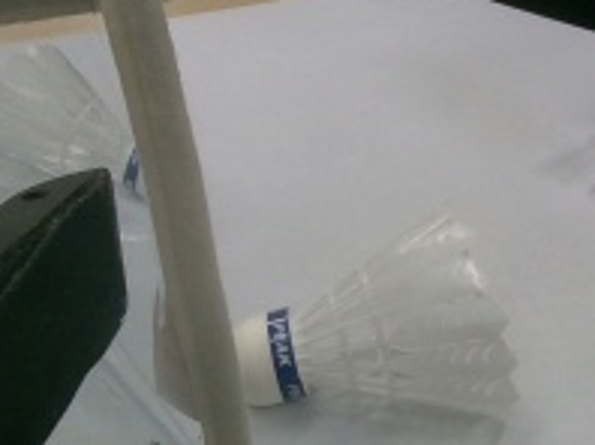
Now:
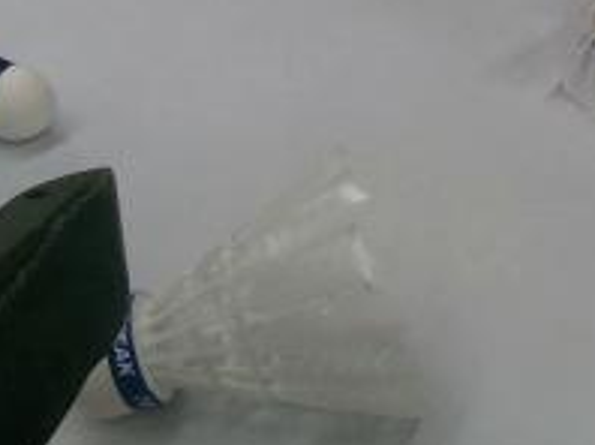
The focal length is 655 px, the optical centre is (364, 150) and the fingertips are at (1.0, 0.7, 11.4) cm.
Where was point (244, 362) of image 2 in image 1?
[378, 357]
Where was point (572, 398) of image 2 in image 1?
out of view
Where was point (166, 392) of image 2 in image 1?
[309, 385]
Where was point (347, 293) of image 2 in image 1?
[462, 299]
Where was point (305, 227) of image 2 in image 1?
[425, 254]
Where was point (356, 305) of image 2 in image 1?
[469, 309]
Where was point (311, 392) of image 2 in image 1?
[427, 384]
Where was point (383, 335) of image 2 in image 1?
[489, 332]
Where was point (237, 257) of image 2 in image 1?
[372, 277]
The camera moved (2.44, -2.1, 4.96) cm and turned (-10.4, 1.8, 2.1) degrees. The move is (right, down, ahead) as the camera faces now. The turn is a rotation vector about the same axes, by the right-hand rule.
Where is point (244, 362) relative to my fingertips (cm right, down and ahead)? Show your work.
In image 1: (378, 357)
Lens distortion: small
Corrected for the turn = (378, 357) rotated by (10.4, -1.8, -2.1) degrees = (362, 232)
Parallax in y = 232 - 362 = -130 px
Pixels from centre = 232 - 150 = 82 px
Depth = (focal length × move down - pixels from centre × move ahead) / parallax = (655 × (-2.1) - 82 × 4.96) / (-130) = (-1375.5 - 406.72) / (-130) = -1782.22 / (-130) = 13.7 cm
Right of the camera = (x - centre x) × depth / focal length = (244 - 364) × 13.7 / 655 = -2.5 cm
Down from the camera = (y - centre y) × depth / focal length = (362 - 150) × 13.7 / 655 = 4.4 cm
From the fingertips = (right, down, depth) - fingertips = (-2.5, 4.4, 13.7) - (1.0, 0.7, 11.4) = (-3.5, 3.7, 2.3) cm
Would the fingertips close on that exact spot? no
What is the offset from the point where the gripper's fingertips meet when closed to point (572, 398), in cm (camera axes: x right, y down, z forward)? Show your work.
In image 1: out of view, so can't triangulate
Depth ≈ 16.9 cm
Right of the camera = (x - centre x) × depth / focal length = (572 - 364) × 16.9 / 655 = 5.4 cm
Down from the camera = (y - centre y) × depth / focal length = (398 - 150) × 16.9 / 655 = 6.4 cm
From the fingertips = (right, down, depth) - fingertips = (5.4, 6.4, 16.9) - (1.0, 0.7, 11.4) = (4.4, 5.7, 5.5) cm
Would the fingertips close on that exact spot? no
